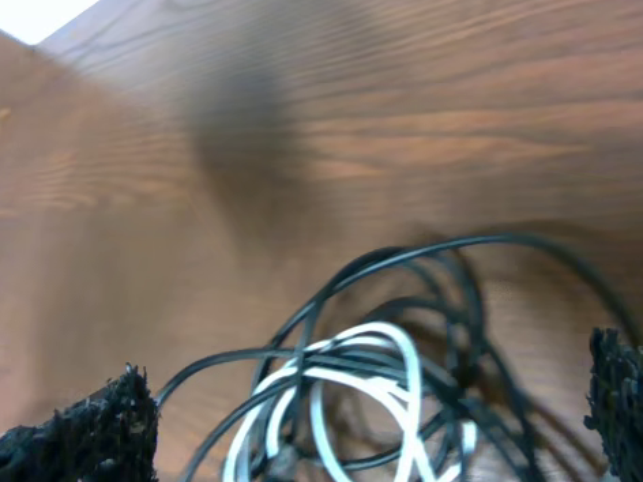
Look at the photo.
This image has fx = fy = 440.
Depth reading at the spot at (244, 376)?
27cm
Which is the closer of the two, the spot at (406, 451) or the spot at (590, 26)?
the spot at (406, 451)
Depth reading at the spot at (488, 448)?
17cm
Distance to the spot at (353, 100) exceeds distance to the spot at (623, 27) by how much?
10cm
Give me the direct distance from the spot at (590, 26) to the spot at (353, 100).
14cm
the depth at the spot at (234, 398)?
27cm
